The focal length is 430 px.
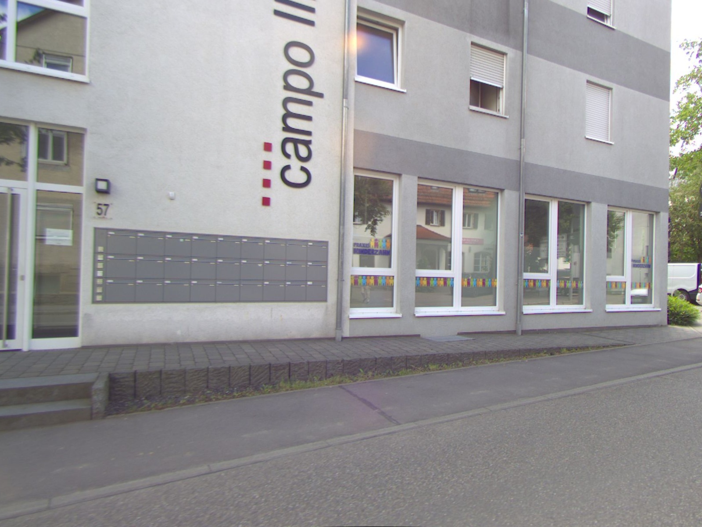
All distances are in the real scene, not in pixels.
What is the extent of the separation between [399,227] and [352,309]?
68.9 inches

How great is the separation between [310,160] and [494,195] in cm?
436

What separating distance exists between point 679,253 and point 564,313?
19.0 m

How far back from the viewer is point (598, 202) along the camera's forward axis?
10669mm

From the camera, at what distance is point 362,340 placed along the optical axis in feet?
25.4

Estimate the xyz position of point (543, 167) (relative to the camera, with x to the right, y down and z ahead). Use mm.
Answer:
(4534, -2164, 9945)

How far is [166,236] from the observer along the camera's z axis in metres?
6.64

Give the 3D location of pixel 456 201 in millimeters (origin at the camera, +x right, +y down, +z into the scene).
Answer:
(2226, -1247, 9008)

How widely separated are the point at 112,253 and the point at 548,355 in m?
7.08

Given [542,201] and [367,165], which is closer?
[367,165]

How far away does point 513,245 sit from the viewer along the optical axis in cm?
950

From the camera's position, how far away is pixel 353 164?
795 centimetres

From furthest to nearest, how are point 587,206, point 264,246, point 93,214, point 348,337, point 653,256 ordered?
point 653,256
point 587,206
point 348,337
point 264,246
point 93,214

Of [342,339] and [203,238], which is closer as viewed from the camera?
[203,238]

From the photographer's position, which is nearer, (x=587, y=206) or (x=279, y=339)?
(x=279, y=339)

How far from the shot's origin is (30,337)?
6.11 meters

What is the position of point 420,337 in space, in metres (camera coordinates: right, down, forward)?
(1.32, 1.34, 8.08)

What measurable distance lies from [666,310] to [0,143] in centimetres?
1631

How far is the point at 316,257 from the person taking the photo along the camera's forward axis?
300 inches

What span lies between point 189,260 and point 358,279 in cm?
297

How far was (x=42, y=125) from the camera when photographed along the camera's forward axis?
6227 mm

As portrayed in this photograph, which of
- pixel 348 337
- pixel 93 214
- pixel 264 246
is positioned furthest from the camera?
pixel 348 337

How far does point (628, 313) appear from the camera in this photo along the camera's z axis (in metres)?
11.2
